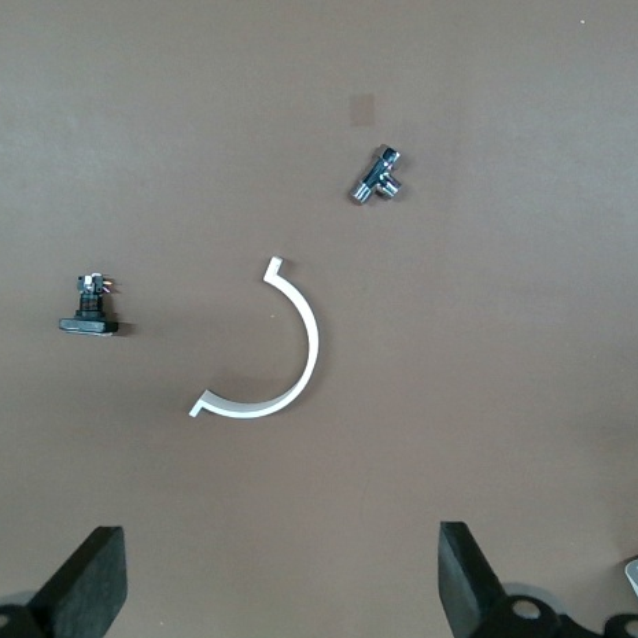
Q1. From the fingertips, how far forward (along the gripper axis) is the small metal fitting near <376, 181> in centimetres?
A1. 37.2

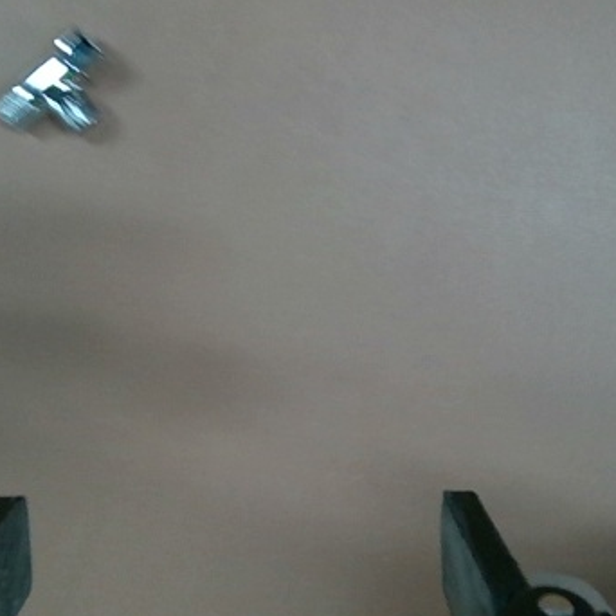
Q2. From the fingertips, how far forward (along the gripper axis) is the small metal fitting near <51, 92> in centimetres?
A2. 19.1

